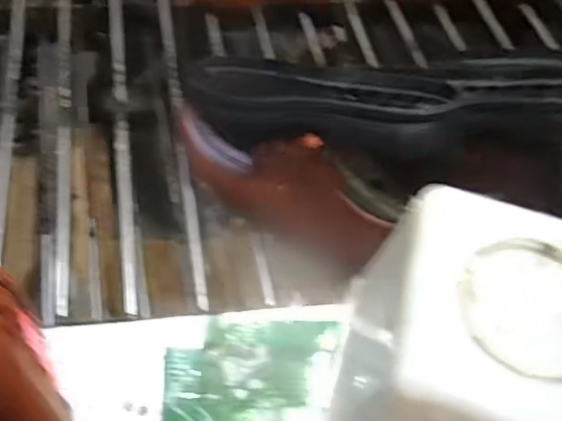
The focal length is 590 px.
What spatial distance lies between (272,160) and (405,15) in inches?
18.04

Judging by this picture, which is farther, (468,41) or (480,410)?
(468,41)

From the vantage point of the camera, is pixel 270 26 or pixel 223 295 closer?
pixel 223 295

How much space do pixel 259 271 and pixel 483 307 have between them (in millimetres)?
264

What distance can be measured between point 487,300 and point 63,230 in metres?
0.408

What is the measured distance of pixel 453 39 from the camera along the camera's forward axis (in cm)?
88.4

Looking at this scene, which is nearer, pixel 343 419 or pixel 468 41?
pixel 343 419

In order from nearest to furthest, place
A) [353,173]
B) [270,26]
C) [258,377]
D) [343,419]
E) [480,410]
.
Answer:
[480,410] → [343,419] → [258,377] → [353,173] → [270,26]

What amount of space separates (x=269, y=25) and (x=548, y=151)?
0.422 m

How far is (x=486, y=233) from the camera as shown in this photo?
38.6 cm

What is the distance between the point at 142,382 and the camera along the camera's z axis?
444 millimetres

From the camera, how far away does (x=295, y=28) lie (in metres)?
0.835

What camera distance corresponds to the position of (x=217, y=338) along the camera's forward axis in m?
0.478

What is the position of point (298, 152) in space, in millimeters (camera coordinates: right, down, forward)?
(11, -50, 533)

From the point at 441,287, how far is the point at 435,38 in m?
0.620

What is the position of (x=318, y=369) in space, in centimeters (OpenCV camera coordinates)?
(2.7, 12.6, 46.9)

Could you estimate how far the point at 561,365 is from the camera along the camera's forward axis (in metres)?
0.345

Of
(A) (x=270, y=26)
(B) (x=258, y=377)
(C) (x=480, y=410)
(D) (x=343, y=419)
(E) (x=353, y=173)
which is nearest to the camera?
(C) (x=480, y=410)

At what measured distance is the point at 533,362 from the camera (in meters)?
0.342

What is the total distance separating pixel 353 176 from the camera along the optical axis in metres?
0.536

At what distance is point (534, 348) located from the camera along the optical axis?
347mm

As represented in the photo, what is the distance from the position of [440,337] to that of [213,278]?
27.5cm

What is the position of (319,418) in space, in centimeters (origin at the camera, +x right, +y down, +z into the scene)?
(2.7, 15.9, 44.9)
